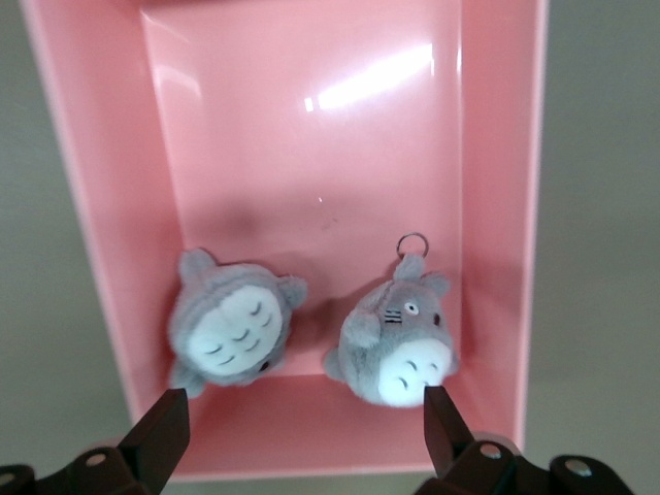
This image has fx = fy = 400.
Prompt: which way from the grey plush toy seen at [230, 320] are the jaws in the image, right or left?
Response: right

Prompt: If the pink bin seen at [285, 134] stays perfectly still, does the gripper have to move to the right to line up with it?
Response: no

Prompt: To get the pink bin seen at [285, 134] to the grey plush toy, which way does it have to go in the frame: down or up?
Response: down

